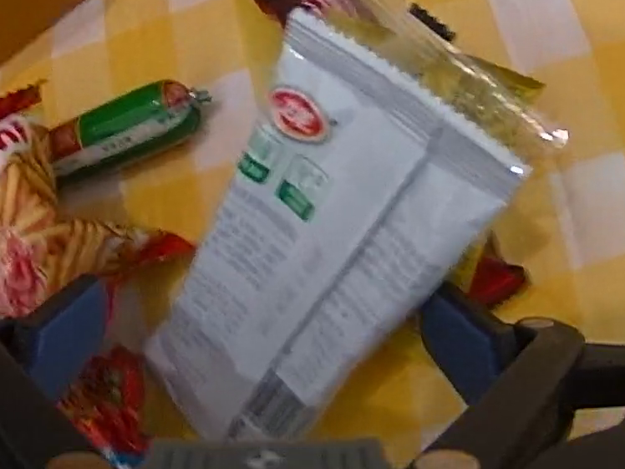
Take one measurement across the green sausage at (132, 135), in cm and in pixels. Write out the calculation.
Physical size ≈ 2.2 cm
Edges: (116, 98), (142, 157)
Size in the image = √((142 - 116)² + (157 - 98)²) = 64 px
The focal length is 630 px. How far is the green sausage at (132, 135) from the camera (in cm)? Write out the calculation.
Depth = focal length × physical size / size in the image = 630 × 2.2 / 64 = 21.7 cm
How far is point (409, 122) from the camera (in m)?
0.131
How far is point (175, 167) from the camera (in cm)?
21.7
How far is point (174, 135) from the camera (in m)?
0.209
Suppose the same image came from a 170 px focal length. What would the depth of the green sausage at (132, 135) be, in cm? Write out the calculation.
Depth = focal length × physical size / size in the image = 170 × 2.2 / 64 = 5.8 cm
